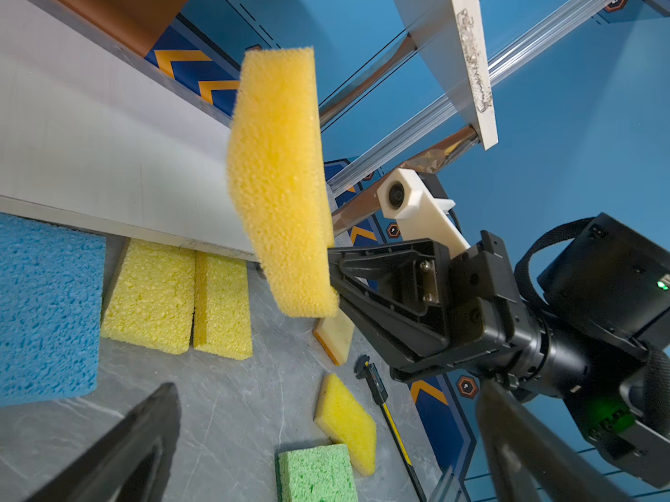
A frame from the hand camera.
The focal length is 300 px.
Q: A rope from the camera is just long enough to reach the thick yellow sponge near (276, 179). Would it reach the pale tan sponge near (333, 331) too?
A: no
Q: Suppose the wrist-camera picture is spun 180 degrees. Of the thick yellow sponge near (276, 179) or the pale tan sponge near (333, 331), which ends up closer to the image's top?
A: the pale tan sponge
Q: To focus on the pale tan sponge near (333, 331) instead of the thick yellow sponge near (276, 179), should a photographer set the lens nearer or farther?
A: farther
